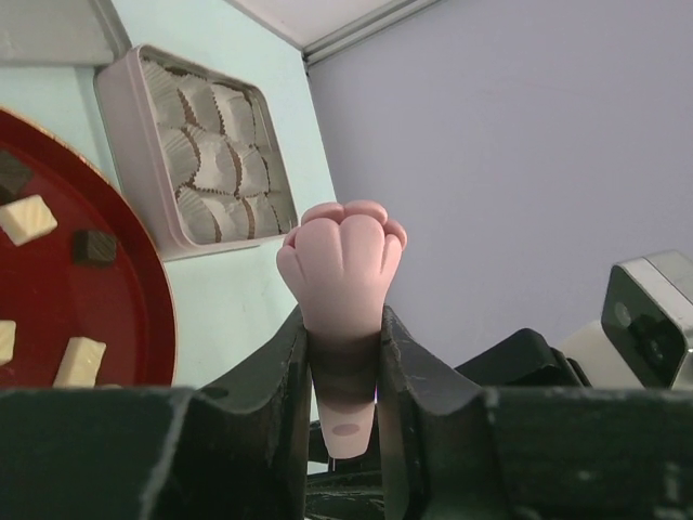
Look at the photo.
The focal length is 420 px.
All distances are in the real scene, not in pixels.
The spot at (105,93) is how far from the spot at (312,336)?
around 36 centimetres
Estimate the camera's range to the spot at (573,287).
around 68 centimetres
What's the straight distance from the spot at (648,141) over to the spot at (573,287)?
around 24 centimetres
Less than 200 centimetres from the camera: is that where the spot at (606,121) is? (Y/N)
Y
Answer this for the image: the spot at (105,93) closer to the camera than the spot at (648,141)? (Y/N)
Y
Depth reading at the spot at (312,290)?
around 11 centimetres
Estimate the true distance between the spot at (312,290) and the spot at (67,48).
around 38 centimetres
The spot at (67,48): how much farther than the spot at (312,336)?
around 23 centimetres
